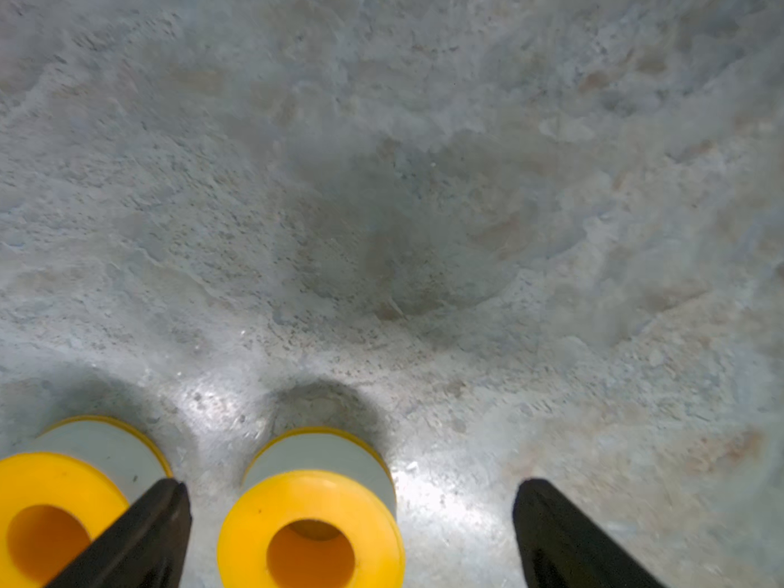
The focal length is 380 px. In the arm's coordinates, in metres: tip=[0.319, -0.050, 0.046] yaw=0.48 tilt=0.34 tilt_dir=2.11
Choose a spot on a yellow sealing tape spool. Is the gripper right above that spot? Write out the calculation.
Yellow sealing tape spool: at (311, 541)
Where the gripper would land: (354, 405)
Error right in the image ≈ -0.015 m
Error up in the image ≈ -0.043 m
Image right, in the arm's axes = (cos(yaw), sin(yaw)) = (cos(0.48), sin(0.48)) = (0.887, 0.462)
Image up, in the arm's axes = (-sin(yaw), cos(yaw)) = (-0.462, 0.887)
Move = error right × image right + error up × image up = -0.015 × (0.887, 0.462) + (-0.043) × (-0.462, 0.887) = (0.007, -0.045) m
Target = tip + move = (0.319, -0.050) + (0.007, -0.045) = (0.326, -0.095) m
Length of the move = √(0.007² + (-0.045)²) = 0.046 m
Lined up (within 0.02 m)? 0.046 ≥ 0.02, so no
